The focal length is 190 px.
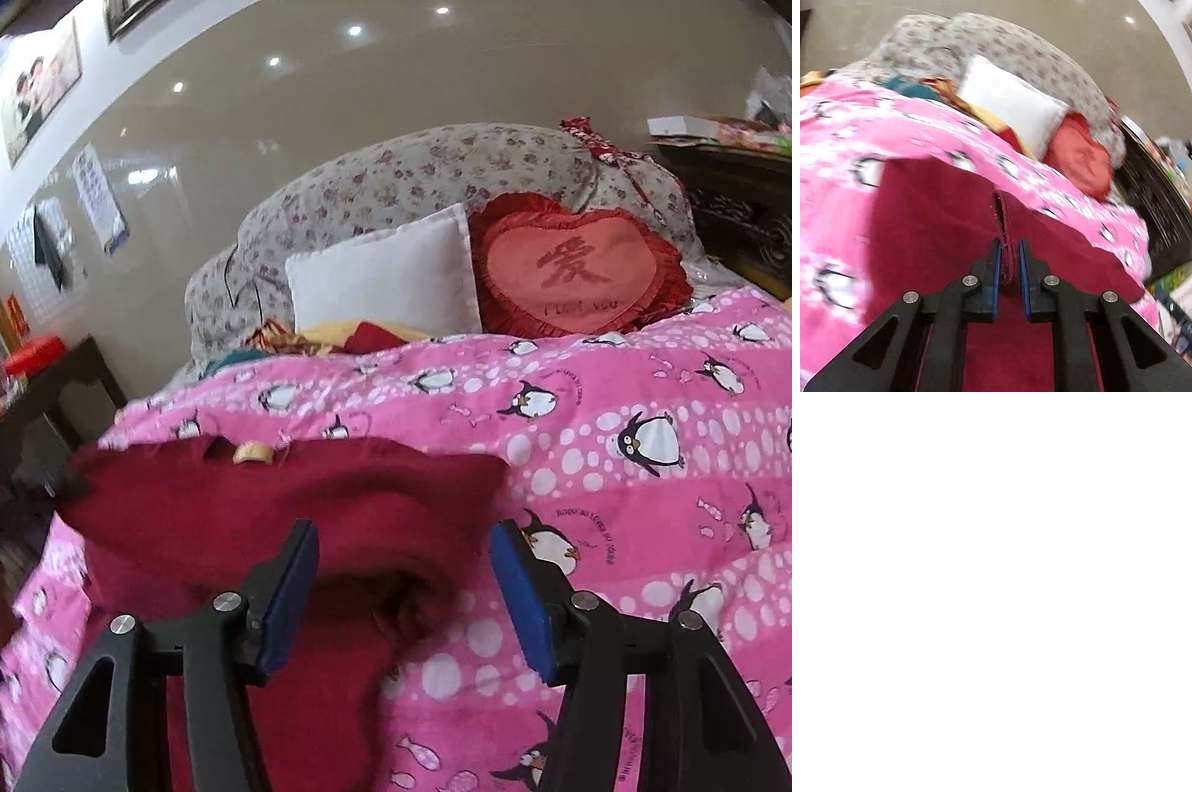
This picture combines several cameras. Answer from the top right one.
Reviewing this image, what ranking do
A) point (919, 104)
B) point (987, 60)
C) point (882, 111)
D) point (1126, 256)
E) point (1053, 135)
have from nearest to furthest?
point (882, 111) → point (919, 104) → point (1126, 256) → point (987, 60) → point (1053, 135)

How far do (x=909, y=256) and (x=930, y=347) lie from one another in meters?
0.115

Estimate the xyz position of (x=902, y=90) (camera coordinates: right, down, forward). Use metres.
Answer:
(-0.254, -0.281, 0.413)

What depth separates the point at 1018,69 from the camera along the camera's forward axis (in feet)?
2.035

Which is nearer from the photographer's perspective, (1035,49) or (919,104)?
(919,104)

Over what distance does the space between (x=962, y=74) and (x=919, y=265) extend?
66.3 centimetres

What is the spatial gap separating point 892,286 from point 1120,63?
1.407m

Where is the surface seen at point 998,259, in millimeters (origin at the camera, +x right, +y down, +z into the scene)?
(1, 33, 96)

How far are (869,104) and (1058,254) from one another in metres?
0.391

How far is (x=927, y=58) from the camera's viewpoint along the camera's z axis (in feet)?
1.723

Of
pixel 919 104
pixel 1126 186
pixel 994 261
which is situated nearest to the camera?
pixel 994 261

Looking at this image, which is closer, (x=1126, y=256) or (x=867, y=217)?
(x=867, y=217)

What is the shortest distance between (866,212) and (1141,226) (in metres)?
0.849

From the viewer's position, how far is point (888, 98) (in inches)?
12.44

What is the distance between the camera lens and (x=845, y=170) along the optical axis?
0.525 ft

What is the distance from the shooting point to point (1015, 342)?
13.8 cm

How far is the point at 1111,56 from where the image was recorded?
30.15 inches

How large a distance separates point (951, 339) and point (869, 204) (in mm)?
161

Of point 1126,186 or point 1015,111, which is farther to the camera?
point 1126,186

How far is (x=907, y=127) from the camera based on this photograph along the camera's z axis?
0.771 feet

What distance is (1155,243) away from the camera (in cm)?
77.6

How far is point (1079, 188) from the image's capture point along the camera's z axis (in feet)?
2.430

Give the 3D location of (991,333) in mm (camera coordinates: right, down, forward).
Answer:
(-6, 120, 137)
